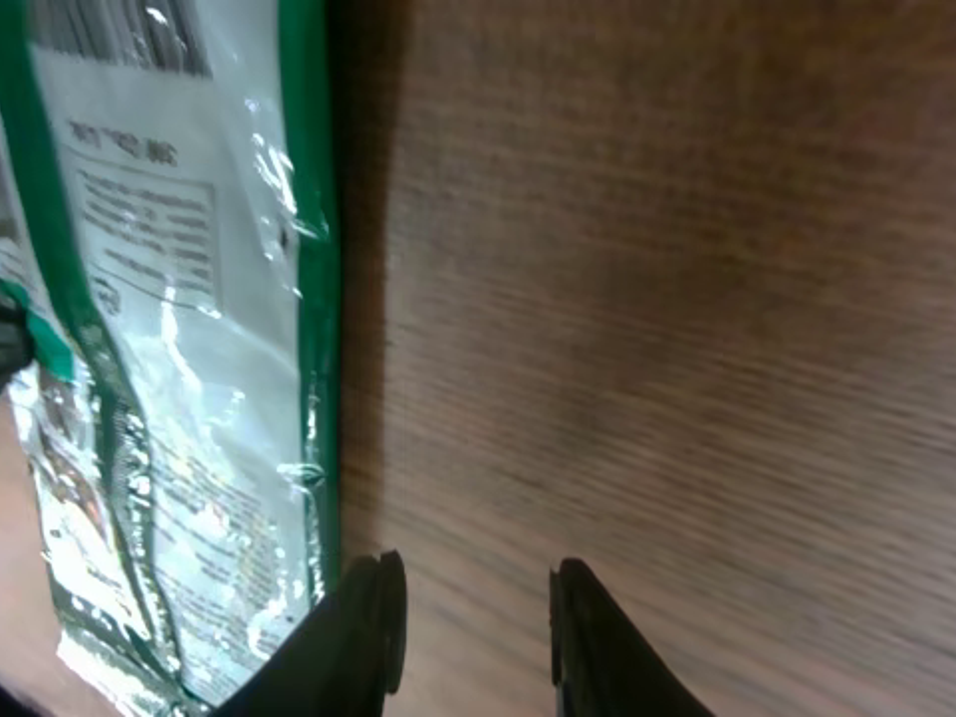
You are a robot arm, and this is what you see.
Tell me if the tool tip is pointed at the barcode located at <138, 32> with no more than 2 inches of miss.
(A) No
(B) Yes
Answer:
A
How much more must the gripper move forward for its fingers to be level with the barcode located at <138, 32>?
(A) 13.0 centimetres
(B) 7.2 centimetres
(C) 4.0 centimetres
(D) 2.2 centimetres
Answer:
C
